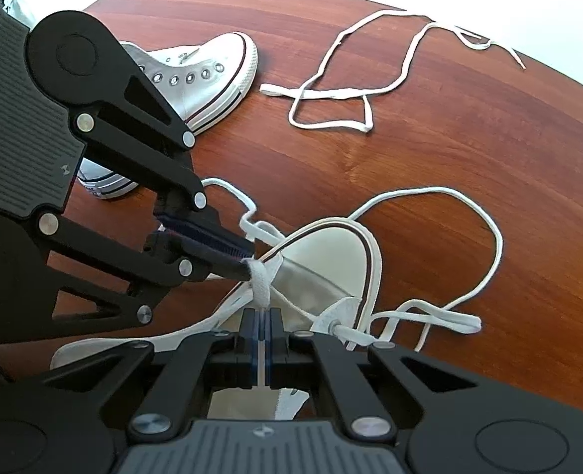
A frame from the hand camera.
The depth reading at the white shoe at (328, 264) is 23.9 centimeters.
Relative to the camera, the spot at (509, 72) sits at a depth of 39.2 centimeters.
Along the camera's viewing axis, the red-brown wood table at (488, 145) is 33.5 centimeters out.
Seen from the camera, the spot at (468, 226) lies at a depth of 29.5 centimeters.
